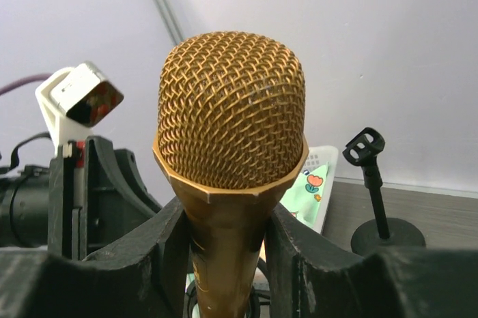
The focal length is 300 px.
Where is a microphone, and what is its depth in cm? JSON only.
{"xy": [230, 147], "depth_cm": 8.0}
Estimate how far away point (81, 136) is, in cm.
23.1
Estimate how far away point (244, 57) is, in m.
0.08
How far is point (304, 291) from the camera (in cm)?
5.8
